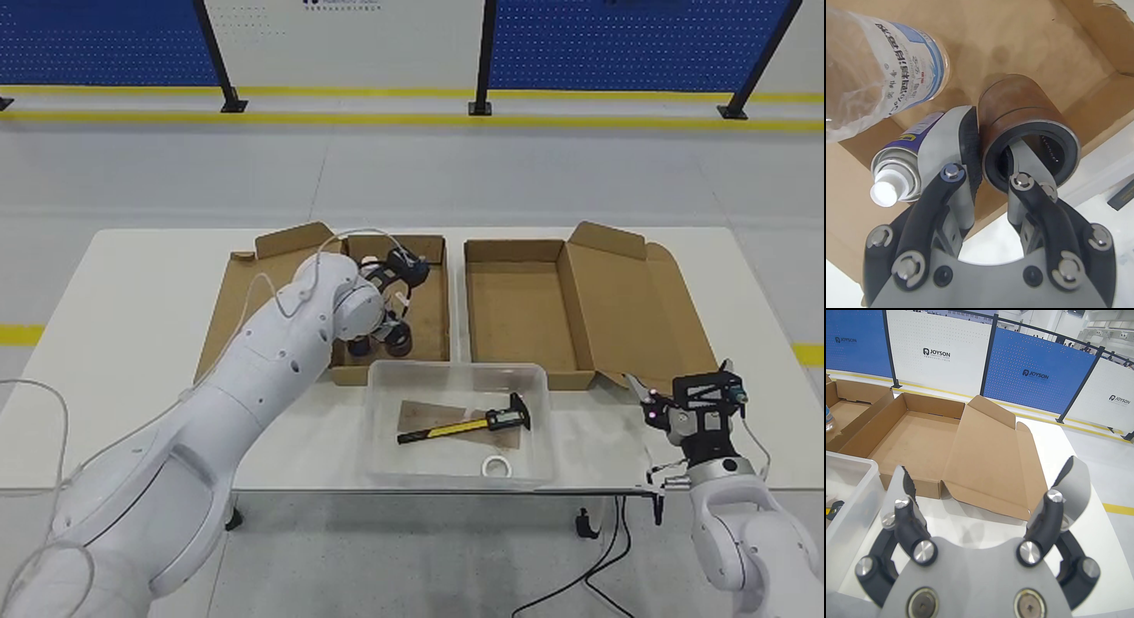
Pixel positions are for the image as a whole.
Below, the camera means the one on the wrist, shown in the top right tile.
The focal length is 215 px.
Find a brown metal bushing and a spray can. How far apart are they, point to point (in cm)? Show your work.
Brown metal bushing: pixel (1024, 122), depth ~ 11.0 cm
Spray can: pixel (898, 169), depth ~ 13.2 cm
Gap in the image plane ~ 8.0 cm
Depth gap = 13.2 - 11.0 = 2.2 cm
Distance = sqrt(gap in the image plane**2 + depth gap**2) = sqrt(8.0**2 + 2.2**2) = 8.3 cm
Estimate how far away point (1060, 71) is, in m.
0.20
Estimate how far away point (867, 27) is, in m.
0.10
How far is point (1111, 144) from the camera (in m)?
0.22
